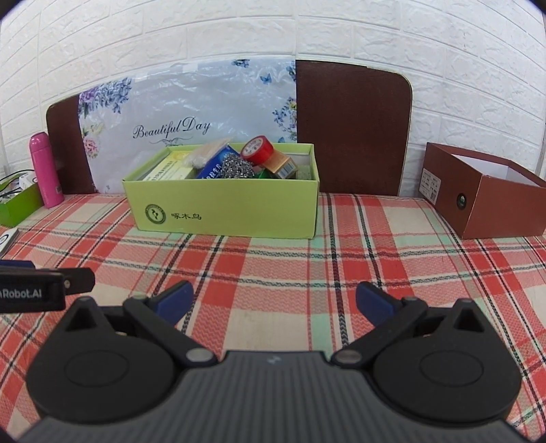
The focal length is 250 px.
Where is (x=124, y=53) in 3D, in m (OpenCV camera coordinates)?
(-0.311, -0.349, 0.376)

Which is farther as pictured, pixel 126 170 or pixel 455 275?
pixel 126 170

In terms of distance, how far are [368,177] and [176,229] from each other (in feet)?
1.15

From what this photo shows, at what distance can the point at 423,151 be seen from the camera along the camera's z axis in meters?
0.44

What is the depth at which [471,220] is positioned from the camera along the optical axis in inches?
11.86

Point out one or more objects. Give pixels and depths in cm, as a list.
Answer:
- gold box (281,165): 32.7 cm
- brown open box (477,194): 27.8 cm
- light green cardboard box (225,208): 32.9 cm
- red tape roll (256,149): 34.6 cm
- steel scourer (235,165): 33.1 cm

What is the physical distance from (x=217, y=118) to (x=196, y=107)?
44 mm

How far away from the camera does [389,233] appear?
34.7cm

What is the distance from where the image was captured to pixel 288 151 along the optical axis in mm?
435

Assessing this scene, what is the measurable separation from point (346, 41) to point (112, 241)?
520mm

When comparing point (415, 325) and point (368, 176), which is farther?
point (368, 176)

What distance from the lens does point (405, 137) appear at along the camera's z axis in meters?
0.41

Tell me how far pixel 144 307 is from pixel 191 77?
0.43 meters

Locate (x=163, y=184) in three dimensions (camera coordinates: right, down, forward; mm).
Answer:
(-147, -48, 317)

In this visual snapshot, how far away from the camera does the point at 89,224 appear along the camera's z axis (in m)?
0.38

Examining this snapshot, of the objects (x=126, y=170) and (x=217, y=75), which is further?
(x=126, y=170)

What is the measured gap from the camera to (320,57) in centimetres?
37.7

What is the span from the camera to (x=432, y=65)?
0.35m
